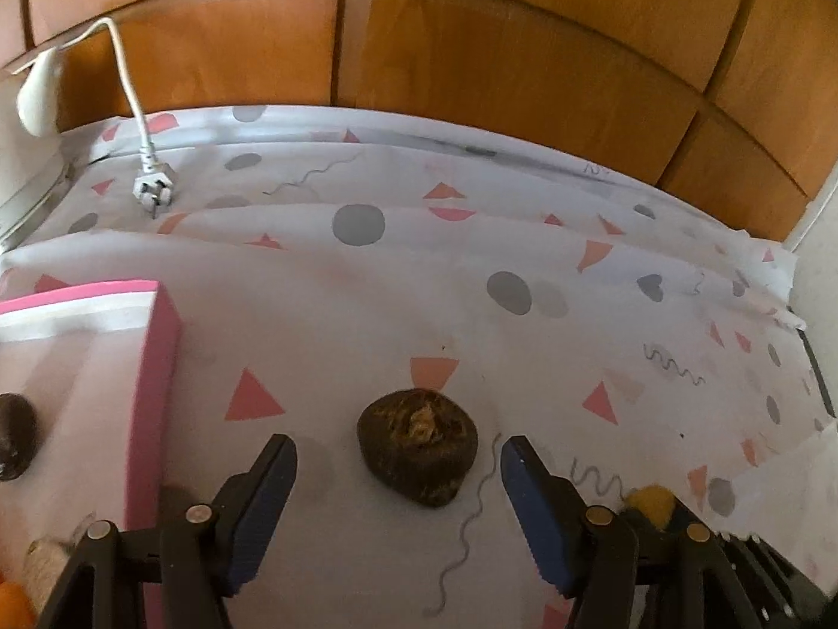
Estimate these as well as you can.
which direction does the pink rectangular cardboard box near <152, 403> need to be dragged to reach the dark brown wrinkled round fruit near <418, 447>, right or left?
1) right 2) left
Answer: 1) right
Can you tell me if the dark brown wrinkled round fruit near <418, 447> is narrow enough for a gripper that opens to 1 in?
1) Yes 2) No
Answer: 2) No
